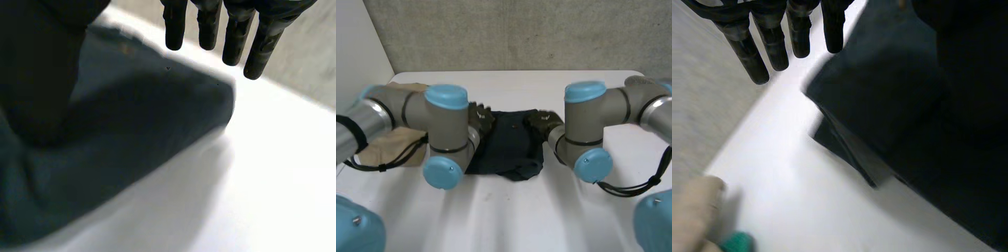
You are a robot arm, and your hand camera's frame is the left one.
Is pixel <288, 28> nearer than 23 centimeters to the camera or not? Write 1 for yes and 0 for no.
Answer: 0
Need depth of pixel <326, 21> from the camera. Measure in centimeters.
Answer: 44.8
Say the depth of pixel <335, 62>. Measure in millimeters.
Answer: 462
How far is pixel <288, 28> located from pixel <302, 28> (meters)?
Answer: 0.027
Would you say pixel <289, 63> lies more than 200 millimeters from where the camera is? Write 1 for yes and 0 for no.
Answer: 1
